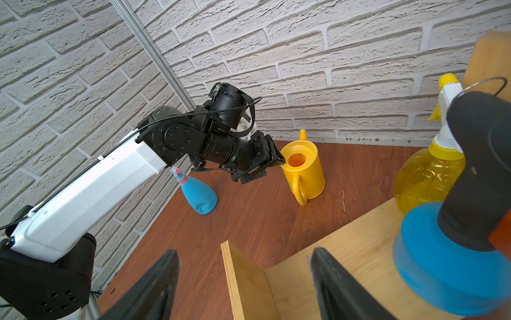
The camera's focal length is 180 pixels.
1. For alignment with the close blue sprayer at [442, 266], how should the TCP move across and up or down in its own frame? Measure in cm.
19.6 to the right, then 8.4 down
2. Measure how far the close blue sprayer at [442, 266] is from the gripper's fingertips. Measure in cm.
22.0
